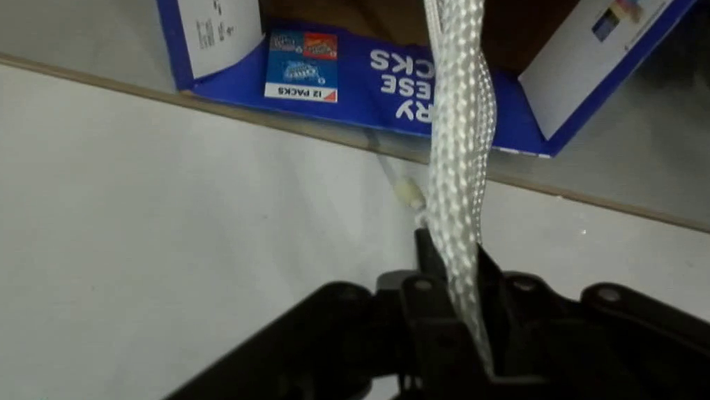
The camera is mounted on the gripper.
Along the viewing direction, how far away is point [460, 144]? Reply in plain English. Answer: Around 155 millimeters.
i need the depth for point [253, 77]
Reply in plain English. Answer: Maybe 313 millimeters.
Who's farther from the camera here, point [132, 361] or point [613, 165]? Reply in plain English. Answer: Probably point [613, 165].
